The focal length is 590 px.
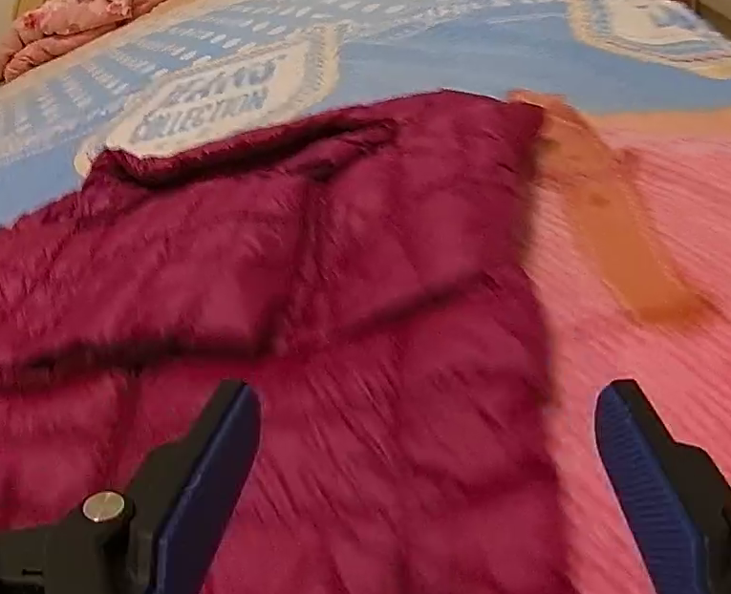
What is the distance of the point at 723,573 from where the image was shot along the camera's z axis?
0.198 feet

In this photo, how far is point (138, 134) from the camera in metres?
0.610

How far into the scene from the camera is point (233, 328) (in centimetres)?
27.7

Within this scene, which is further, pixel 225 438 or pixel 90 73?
pixel 90 73

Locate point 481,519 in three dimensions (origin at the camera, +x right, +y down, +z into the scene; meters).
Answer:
(0.036, 0.073, 0.178)

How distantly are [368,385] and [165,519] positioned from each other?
15.5 cm

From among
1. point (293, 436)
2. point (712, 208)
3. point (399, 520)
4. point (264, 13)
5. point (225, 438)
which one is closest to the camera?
point (225, 438)

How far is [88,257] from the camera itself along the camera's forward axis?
0.360 m

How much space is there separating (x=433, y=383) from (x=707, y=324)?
0.390 feet

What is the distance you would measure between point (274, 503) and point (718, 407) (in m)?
0.166

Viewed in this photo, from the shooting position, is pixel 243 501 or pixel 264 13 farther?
pixel 264 13

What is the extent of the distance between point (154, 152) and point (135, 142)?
0.200 ft

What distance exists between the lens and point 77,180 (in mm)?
567

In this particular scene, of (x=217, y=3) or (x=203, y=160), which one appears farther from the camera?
(x=217, y=3)

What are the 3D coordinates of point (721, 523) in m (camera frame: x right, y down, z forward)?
(0.048, 0.033, 0.066)

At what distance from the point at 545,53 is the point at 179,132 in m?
0.372

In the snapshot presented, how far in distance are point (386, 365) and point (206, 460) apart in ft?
0.479

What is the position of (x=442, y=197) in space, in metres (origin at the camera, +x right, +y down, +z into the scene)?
(0.039, -0.051, 0.295)

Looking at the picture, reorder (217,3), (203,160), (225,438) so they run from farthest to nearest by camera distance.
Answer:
(217,3), (203,160), (225,438)

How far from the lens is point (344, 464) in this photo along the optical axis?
0.683 ft

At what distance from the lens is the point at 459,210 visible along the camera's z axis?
10.95 inches

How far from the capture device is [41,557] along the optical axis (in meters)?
0.071

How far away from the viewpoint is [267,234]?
31.0cm
